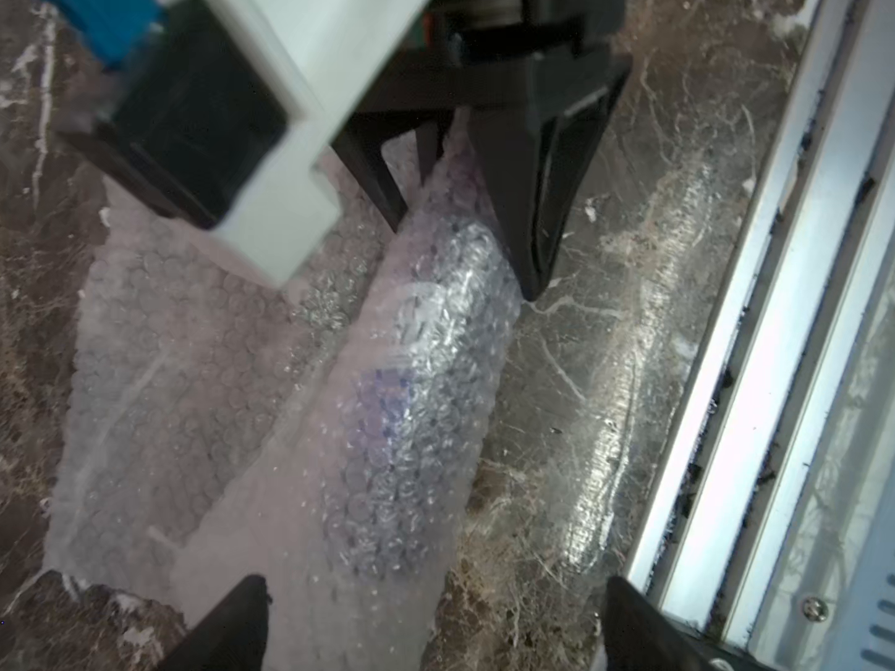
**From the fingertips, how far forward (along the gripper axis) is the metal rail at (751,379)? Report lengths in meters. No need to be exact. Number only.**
0.11

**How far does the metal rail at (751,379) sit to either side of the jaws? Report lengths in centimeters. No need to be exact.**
15 right

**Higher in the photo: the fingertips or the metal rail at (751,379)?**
the metal rail at (751,379)

